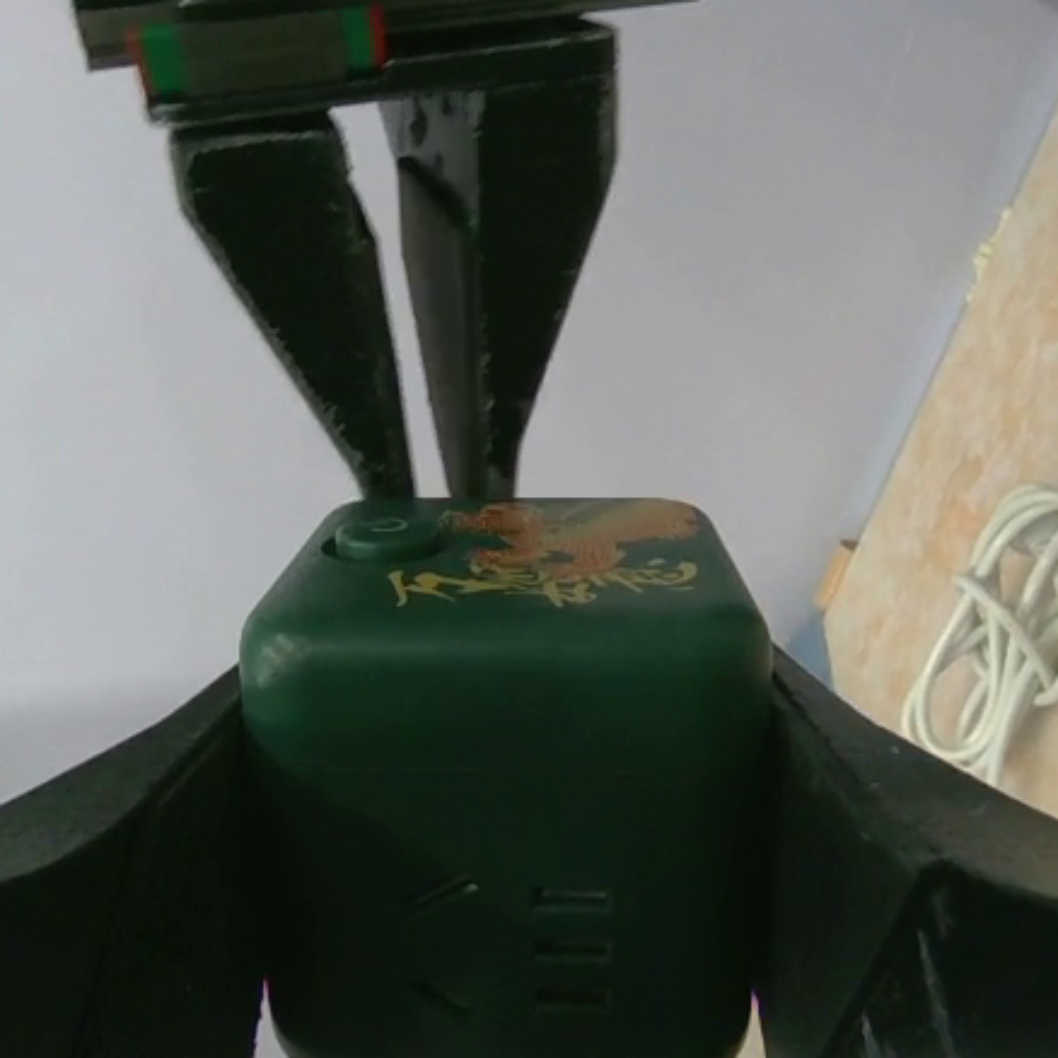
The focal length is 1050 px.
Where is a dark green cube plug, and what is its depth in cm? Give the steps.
Position in the image: (510, 650)
Edges: (259, 792), (757, 792)
Size in the image = 757 - 259 = 498 px
Physical size: about 5.1 cm
Distance from the camera = focal length * physical size / size in the image = 1050 * 5.1 / 498 = 10.8 cm
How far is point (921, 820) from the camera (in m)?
0.08
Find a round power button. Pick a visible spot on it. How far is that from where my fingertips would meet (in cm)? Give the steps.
Where the fingertips would meet: at (517, 653), depth: about 14.9 cm
Round power button: at (375, 539), depth: about 12.4 cm
Forward = object depth - fingertip depth = 12.4 - 14.9 = -2.5 cm
Right of the fingertips: about -1.7 cm
Down from the fingertips: about -1.7 cm
Straight-line distance = sqrt(forward^2 + right^2 + down^2) = sqrt((-2.5)^2 + (-1.7)^2 + (-1.7)^2) = 3.5 cm
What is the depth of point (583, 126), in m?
0.14
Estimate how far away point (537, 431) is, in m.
0.73
